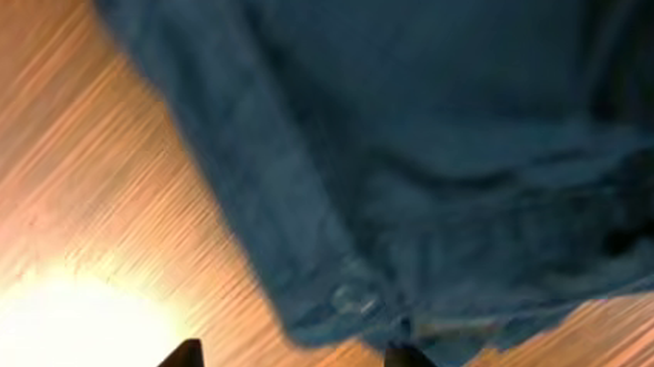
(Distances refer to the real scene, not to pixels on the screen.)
Let me check the distance from the point at (71,22) to the point at (653,53).
Answer:
about 255 mm
Checking: how far is the scale from my camera right now?
Answer:
I don't see a scale.
What depth would a depth sensor at the camera report for the point at (275,341)?
Answer:
about 244 mm
Where in the image can you see the small metal button?
Answer:
(355,296)
